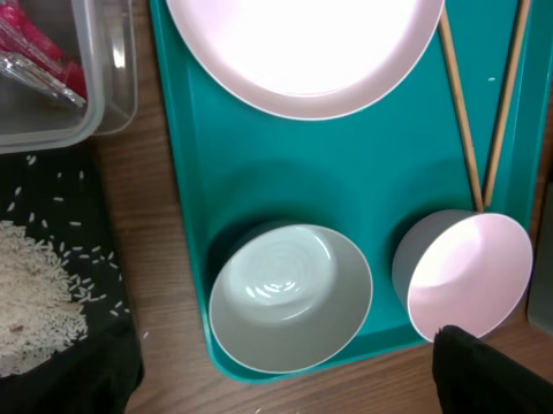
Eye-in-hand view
Estimate the distance between the camera and the spot at x=141, y=240. I need it in millimetres. Leave out the unit. 277
how far apart the spot at x=522, y=313 and the spot at x=141, y=240
I need it in millimetres. Leave out the unit. 397
Between the spot at x=53, y=193 and the spot at x=192, y=25, how far is it (millimetres)? Leave out the unit. 142
